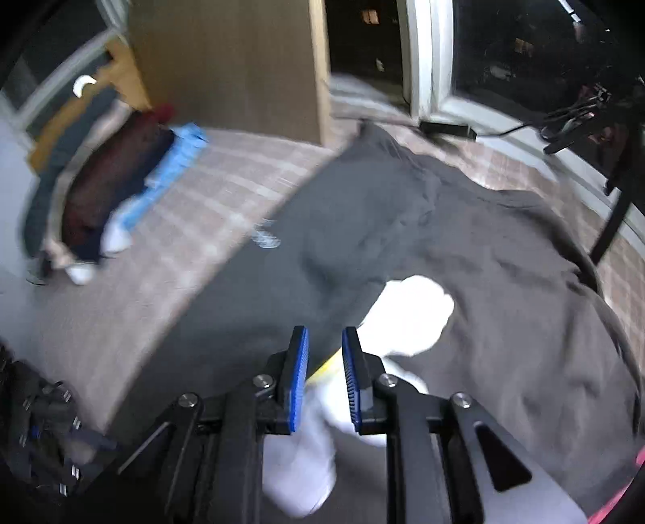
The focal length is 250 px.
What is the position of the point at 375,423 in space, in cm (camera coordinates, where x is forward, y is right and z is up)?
(6.2, 1.6, -4.5)

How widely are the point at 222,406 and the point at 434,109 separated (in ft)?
1.32

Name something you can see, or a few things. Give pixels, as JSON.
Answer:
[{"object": "crumpled white cloth", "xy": [406, 315]}]

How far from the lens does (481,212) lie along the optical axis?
206 millimetres

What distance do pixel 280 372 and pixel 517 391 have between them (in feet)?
0.62

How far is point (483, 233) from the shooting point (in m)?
0.20

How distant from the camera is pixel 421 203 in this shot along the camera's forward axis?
22.5cm

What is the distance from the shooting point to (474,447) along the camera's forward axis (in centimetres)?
4.1

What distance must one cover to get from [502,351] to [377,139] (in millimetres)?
263

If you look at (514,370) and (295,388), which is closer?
(295,388)

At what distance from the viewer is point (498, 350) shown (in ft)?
0.51

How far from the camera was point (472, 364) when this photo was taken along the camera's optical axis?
0.513 ft

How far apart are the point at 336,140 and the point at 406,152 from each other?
87 mm

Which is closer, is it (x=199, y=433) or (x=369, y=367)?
(x=199, y=433)

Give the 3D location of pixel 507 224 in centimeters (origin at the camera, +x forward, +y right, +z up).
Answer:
(19.4, 18.4, 4.5)

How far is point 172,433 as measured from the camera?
1.97 inches

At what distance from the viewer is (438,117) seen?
0.935 ft
